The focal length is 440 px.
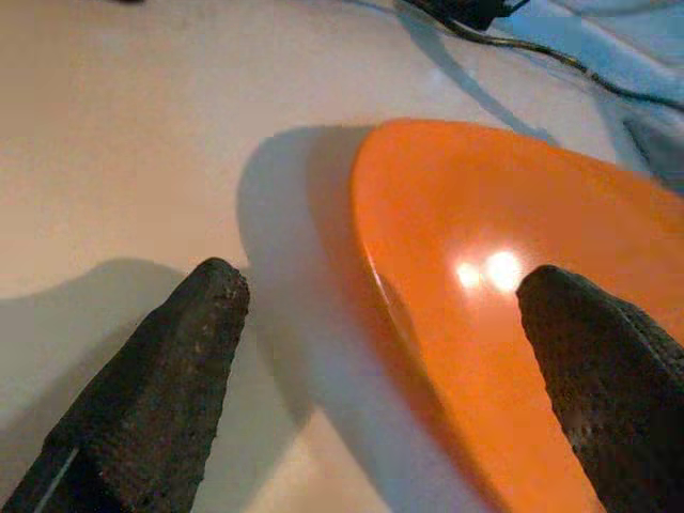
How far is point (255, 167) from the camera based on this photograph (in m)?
0.155

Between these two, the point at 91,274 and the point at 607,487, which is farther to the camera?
the point at 91,274

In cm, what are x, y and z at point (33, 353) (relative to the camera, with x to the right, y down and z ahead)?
(-6.7, 2.0, 9.4)

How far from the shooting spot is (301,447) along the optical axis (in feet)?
0.347

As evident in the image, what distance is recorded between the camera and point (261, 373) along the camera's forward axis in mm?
111

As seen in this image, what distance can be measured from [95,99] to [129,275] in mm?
70

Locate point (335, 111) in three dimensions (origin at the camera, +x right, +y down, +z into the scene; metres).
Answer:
(-0.004, -0.067, 0.198)

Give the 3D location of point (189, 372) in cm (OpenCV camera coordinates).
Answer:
(-2.4, 1.8, 6.9)

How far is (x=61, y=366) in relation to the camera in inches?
3.73

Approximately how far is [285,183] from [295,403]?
0.078m

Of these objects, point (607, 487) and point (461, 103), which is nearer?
point (607, 487)

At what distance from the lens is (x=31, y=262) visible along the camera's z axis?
103 mm

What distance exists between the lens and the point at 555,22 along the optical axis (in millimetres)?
389

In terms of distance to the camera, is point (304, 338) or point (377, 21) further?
point (377, 21)

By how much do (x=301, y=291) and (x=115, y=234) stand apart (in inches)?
2.08

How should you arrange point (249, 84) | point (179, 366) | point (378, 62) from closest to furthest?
point (179, 366) < point (249, 84) < point (378, 62)

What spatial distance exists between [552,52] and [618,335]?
0.409 meters

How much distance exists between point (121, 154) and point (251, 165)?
0.136ft

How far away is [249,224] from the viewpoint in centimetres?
13.8

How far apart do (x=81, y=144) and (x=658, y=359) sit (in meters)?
0.148

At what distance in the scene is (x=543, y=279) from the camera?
0.313 ft

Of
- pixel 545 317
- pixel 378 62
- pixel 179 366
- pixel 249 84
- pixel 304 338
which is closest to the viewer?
pixel 179 366

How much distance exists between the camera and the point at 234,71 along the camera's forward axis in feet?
0.604
